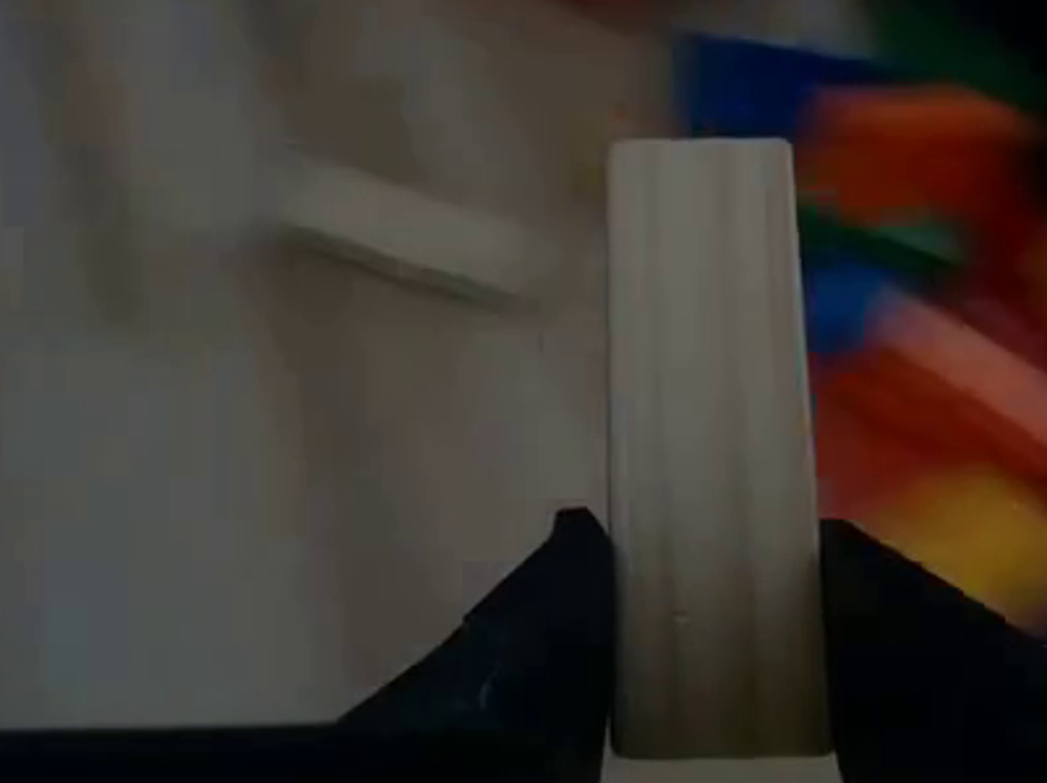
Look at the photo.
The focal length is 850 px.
So how long's the tan wooden bar?
My estimate is 7.6cm.
width of the tan wooden bar?
That'd be about 2.4cm.
Looking at this photo, what's the depth of the tan wooden bar?
Depth: 9.8cm.
